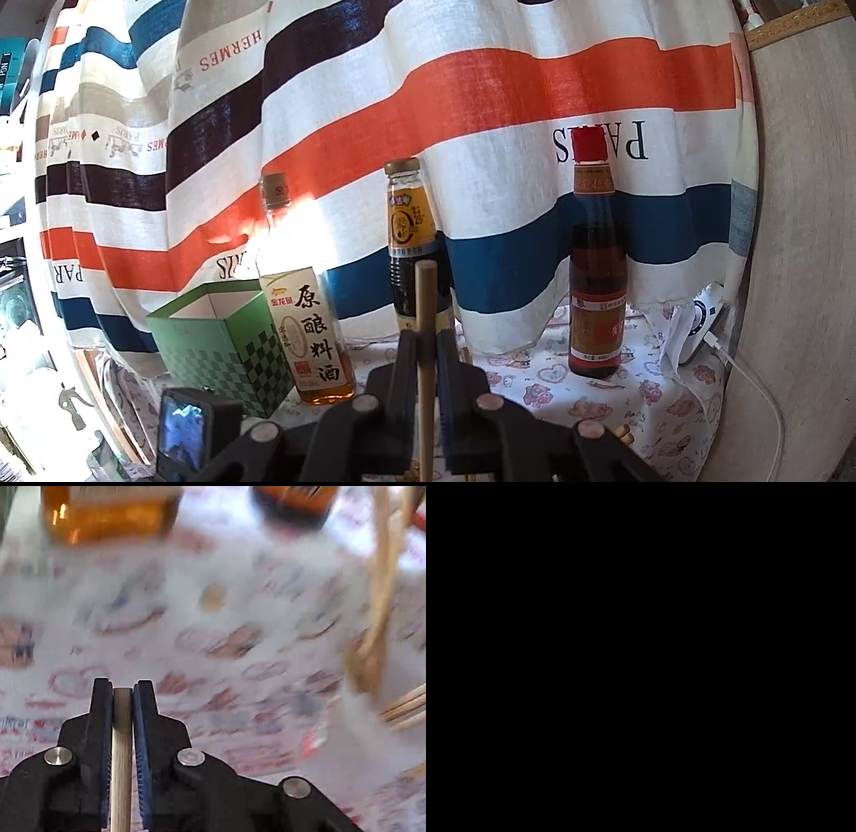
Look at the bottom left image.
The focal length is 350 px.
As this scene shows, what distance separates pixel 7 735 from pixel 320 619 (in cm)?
19.6

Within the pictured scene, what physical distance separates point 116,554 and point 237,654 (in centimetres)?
8.7

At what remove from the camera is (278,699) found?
8.67 inches

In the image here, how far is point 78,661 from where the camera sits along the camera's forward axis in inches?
6.22

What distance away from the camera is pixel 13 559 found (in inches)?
4.90

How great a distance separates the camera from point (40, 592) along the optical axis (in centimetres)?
12.9

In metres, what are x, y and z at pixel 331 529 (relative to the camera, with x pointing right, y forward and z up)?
(0.085, 0.216, 0.083)

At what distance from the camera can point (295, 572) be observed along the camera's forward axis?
0.172 meters

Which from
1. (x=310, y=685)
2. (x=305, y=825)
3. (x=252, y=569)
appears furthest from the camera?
(x=310, y=685)

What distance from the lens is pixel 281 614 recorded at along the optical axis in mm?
182

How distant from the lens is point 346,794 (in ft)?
0.631

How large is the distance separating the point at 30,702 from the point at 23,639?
0.045m

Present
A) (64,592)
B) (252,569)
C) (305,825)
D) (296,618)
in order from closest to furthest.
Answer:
(305,825), (64,592), (252,569), (296,618)

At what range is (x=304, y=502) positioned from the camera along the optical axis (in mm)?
173

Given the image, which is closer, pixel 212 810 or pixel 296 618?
pixel 212 810

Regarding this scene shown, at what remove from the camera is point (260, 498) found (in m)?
0.179

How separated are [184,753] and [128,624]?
0.287ft

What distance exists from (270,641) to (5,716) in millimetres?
157

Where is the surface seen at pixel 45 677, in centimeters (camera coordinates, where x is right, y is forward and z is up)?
(-8.2, 15.8, -1.1)

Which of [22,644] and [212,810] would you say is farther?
[22,644]

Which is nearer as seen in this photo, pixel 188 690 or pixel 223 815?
pixel 223 815

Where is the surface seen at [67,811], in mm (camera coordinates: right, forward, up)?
(-28, 64, -34)

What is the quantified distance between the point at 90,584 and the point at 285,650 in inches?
4.73
